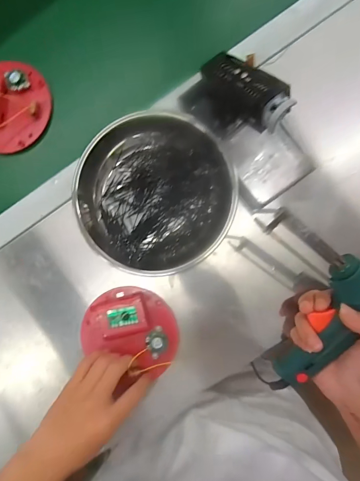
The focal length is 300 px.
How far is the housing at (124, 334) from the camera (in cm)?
38.6
